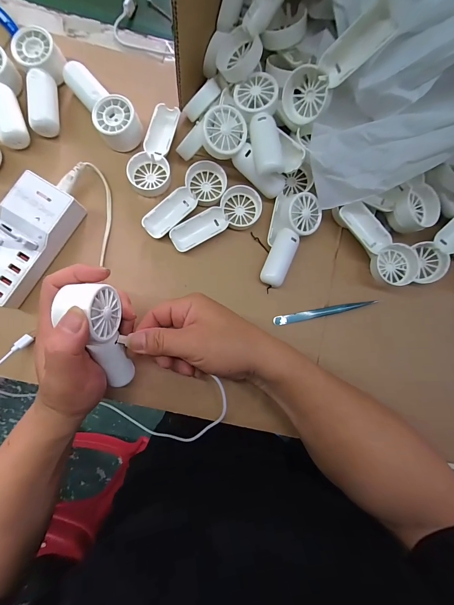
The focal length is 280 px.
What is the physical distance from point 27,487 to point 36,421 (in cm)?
6.0

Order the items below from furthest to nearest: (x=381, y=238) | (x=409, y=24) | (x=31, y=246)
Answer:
1. (x=381, y=238)
2. (x=31, y=246)
3. (x=409, y=24)

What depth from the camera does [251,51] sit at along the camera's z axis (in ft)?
0.936

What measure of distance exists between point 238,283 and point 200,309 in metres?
0.089

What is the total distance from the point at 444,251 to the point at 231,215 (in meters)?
0.251

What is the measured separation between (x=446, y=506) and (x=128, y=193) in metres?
0.439

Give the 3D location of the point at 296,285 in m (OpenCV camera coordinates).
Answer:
(0.084, -0.020, 0.335)

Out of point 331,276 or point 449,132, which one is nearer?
point 449,132

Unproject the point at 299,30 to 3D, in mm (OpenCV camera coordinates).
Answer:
(74, -276, 283)

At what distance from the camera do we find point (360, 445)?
0.252 m

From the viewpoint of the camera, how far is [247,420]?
313 mm

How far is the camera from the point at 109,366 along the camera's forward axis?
0.254 m

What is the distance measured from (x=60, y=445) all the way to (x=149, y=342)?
4.82 inches

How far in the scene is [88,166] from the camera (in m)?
0.323

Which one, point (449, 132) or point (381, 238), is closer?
point (449, 132)

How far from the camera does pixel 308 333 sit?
329 millimetres

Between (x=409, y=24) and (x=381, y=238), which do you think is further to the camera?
(x=381, y=238)

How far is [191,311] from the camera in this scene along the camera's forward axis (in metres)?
0.252

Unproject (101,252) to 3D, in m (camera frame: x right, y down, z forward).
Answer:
(-0.143, -0.057, 0.317)

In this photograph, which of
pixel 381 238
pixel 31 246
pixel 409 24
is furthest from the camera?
pixel 381 238

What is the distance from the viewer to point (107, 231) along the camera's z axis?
322 millimetres

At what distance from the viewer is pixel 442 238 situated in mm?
331

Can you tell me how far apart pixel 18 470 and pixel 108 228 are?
0.247m
